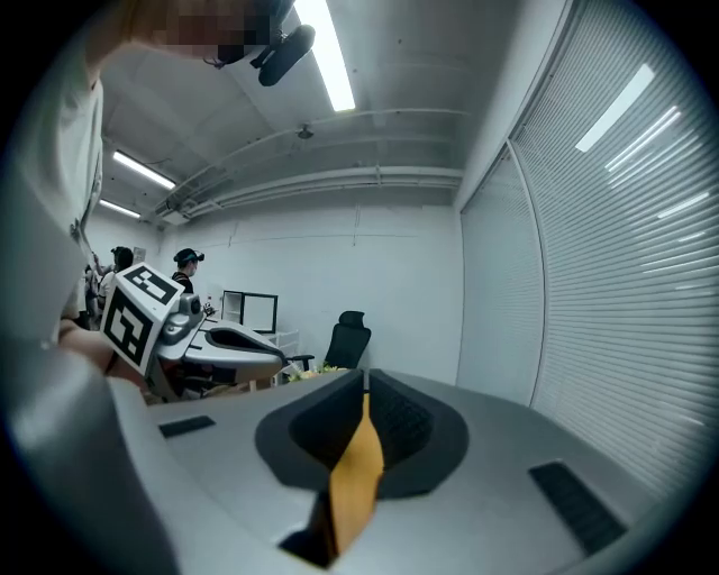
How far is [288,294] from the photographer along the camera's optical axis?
7.594 feet

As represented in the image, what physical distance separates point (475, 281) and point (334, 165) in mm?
2457

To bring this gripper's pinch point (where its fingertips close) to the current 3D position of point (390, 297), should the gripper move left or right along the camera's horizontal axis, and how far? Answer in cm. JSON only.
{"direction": "right", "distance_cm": 31.9}

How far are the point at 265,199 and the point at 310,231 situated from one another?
92.6 cm

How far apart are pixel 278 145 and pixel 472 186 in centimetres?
278.5

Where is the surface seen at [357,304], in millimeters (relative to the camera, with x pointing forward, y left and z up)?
(2134, 93, -257)

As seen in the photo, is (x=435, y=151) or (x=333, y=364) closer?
(x=333, y=364)

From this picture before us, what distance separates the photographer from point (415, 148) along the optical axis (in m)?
2.065

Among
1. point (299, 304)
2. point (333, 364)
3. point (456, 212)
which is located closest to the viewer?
point (333, 364)

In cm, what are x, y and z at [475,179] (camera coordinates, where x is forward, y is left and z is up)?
(131.2, -107.0, 102.3)

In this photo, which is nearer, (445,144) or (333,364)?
(333,364)

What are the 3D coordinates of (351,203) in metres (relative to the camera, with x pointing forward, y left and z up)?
(2.354, 0.208, 1.193)

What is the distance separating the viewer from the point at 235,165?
2224 mm

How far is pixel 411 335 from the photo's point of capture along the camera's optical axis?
1.959 meters

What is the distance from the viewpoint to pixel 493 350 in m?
1.025

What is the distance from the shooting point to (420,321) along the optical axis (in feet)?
6.414

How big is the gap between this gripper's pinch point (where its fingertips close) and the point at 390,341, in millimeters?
2030

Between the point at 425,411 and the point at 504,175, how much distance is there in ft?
4.966

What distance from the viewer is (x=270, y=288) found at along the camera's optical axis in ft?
7.806

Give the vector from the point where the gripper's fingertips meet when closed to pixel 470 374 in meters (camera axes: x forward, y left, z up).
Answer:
(1.212, -0.980, -0.782)

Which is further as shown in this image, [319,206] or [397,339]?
[319,206]

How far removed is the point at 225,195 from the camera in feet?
7.000

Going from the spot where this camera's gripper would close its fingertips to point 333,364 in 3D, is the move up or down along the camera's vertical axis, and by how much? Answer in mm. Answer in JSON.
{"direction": "down", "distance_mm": 802}

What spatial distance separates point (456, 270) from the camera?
76.18 inches

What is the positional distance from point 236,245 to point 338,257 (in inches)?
81.40

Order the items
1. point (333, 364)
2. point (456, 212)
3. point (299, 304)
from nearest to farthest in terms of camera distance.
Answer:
point (333, 364) → point (456, 212) → point (299, 304)

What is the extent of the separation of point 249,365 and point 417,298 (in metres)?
2.007
